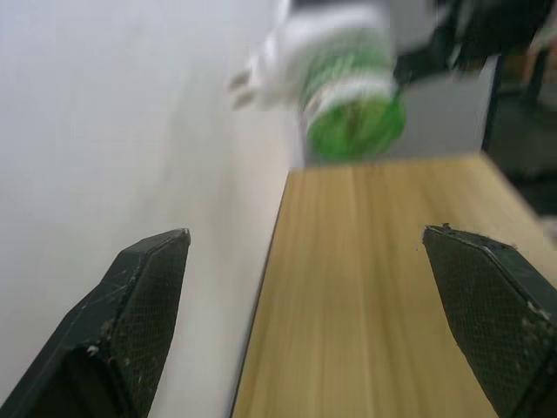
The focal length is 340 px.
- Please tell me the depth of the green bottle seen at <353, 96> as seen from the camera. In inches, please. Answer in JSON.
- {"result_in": 6.0}
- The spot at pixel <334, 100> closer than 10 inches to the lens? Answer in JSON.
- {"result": true}
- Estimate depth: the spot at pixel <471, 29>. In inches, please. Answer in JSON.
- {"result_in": 6.7}
